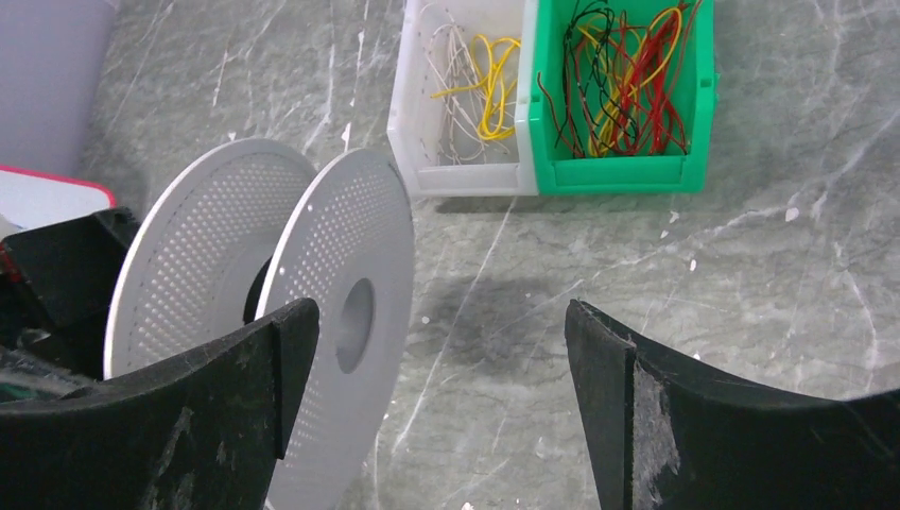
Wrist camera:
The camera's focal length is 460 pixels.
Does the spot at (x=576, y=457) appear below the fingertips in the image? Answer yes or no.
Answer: Yes.
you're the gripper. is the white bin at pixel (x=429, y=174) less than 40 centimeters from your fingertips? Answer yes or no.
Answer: yes
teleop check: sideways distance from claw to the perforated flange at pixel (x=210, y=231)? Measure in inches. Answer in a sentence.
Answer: In the left-right direction, the perforated flange at pixel (x=210, y=231) is displaced from the claw by 4.3 inches to the left.
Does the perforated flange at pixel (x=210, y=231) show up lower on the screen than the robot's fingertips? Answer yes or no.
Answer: No.
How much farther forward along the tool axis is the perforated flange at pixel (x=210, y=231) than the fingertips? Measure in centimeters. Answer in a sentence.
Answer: The remaining forward travel before the fingers are even with the perforated flange at pixel (x=210, y=231) is 6.3 centimeters.
